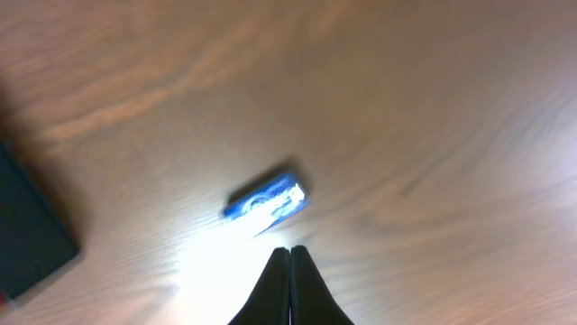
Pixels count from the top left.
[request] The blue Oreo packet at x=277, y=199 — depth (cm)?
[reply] 27.7 cm
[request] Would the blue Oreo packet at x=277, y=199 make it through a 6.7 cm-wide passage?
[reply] yes
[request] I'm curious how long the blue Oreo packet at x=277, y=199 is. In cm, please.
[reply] 7.3 cm
